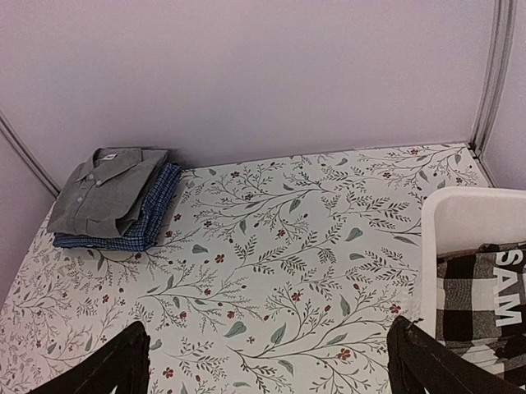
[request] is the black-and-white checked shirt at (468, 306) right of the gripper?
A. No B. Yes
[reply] B
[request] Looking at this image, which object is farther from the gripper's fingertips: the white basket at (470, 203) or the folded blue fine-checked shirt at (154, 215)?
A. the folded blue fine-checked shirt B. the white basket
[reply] A
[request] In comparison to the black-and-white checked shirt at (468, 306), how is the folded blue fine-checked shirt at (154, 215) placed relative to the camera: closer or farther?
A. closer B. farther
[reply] B
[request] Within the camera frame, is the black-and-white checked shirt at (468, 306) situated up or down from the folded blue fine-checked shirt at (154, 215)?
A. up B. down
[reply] B
